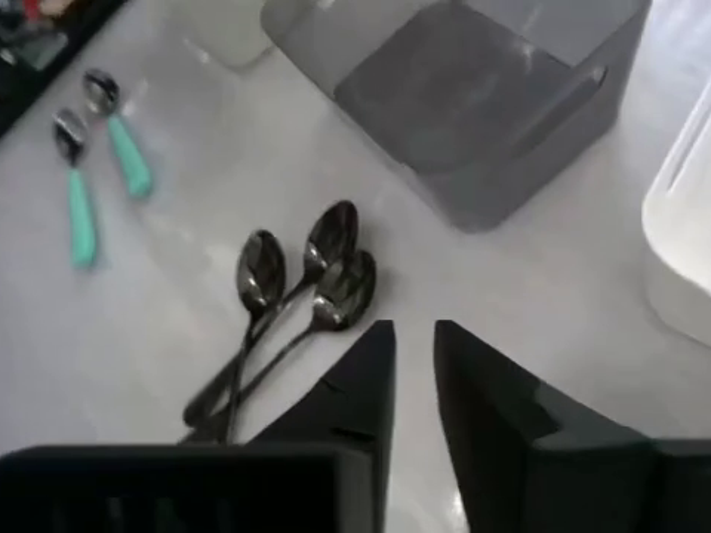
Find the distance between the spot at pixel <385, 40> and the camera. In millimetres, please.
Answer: Roughly 349 millimetres.
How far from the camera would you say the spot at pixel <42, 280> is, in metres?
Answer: Roughly 0.42 metres.
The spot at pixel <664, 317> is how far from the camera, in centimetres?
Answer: Roughly 21 centimetres.
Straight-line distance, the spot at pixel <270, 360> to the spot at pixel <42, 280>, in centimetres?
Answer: Roughly 26 centimetres.
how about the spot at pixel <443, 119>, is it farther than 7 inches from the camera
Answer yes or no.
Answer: Yes.
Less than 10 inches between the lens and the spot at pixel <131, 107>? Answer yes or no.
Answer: No.
